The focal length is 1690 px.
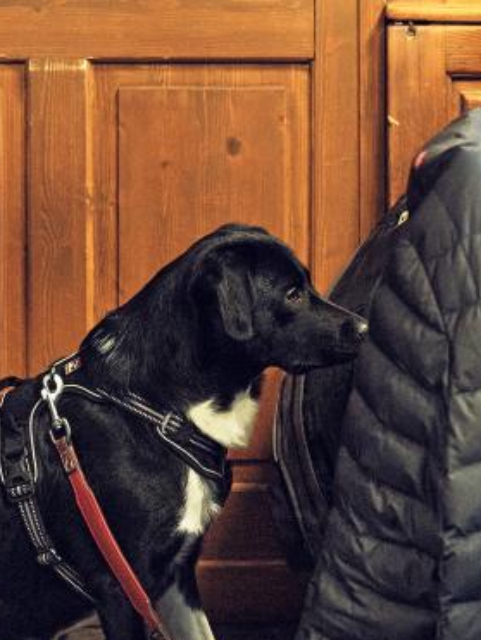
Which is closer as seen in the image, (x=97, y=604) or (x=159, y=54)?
(x=97, y=604)

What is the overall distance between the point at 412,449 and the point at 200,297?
2.68 ft

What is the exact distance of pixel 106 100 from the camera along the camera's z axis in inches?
130

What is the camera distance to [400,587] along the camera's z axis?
1.84 metres

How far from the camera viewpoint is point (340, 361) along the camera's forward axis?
8.57ft

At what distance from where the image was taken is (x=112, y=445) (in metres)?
2.62

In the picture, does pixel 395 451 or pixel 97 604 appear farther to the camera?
pixel 97 604

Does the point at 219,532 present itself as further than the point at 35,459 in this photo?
Yes

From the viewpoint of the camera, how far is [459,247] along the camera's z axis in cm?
179

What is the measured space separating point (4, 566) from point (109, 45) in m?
1.11

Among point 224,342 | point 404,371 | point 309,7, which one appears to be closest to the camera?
point 404,371

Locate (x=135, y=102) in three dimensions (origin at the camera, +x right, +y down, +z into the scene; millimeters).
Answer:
(-204, -422, 3286)

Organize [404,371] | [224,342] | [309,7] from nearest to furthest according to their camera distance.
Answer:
1. [404,371]
2. [224,342]
3. [309,7]

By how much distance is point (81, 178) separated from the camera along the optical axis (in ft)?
10.9

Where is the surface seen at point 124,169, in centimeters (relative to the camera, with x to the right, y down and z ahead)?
(-23, -29, 331)

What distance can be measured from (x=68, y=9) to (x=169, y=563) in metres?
1.18

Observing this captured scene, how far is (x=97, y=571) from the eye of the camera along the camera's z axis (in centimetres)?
259

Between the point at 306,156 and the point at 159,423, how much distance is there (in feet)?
2.90

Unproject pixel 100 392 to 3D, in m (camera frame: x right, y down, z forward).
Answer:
(-0.22, 0.11, 2.64)

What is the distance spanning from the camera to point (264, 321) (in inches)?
102

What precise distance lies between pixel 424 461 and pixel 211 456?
858mm

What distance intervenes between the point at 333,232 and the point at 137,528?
36.9 inches

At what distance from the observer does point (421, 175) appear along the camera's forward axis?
189 cm
